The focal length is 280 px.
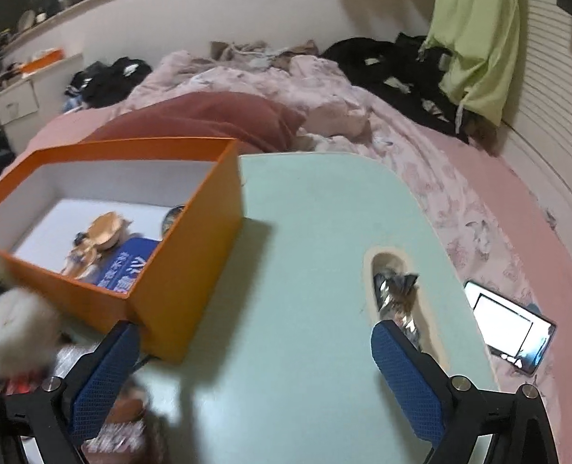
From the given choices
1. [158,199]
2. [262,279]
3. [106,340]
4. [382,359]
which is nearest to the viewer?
[106,340]

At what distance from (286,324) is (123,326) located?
3.54 inches

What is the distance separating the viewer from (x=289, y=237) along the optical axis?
205mm

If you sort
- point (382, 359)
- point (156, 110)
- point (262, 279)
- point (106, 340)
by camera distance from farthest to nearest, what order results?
point (156, 110)
point (262, 279)
point (382, 359)
point (106, 340)

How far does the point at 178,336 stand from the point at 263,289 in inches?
2.39

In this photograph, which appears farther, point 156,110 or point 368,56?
point 368,56

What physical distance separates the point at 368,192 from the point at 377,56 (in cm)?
104.1

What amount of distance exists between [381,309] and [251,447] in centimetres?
10.7

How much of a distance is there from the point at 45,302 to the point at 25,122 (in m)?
1.422

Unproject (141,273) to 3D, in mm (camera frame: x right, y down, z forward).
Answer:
(-55, 16, 100)

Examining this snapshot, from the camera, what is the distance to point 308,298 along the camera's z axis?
16.9 cm

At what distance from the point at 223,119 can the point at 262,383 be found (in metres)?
0.306

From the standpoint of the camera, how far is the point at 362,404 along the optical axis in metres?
0.122

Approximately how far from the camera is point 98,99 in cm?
96.2

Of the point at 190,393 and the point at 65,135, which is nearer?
the point at 190,393

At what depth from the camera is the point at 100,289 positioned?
0.092 meters

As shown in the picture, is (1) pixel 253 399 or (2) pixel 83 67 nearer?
(1) pixel 253 399

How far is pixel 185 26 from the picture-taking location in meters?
0.953

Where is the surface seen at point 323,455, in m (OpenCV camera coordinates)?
(0.021, 0.104, 0.103)

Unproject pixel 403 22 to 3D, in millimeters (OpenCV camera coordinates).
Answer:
(525, -882, 900)

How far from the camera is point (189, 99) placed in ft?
1.153

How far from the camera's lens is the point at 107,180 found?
0.215 meters

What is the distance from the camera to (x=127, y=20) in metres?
0.898
